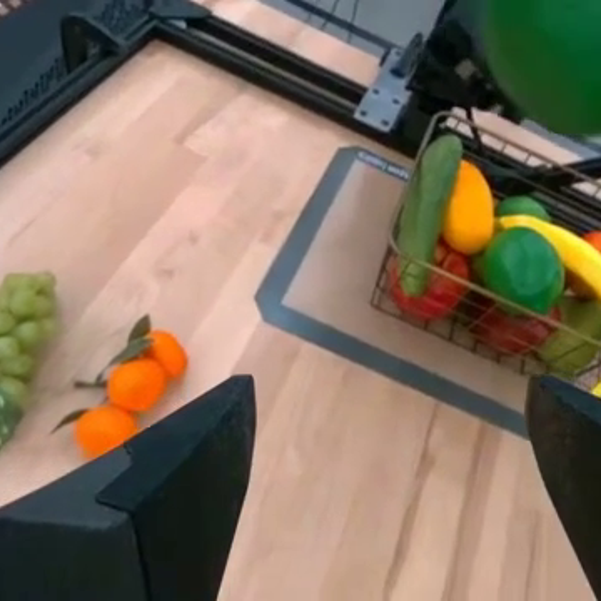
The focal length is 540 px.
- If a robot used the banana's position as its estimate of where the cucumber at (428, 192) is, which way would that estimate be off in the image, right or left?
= right
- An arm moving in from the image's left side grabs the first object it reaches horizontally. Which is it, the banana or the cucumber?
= the cucumber
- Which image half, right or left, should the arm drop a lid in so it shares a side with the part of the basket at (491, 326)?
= right
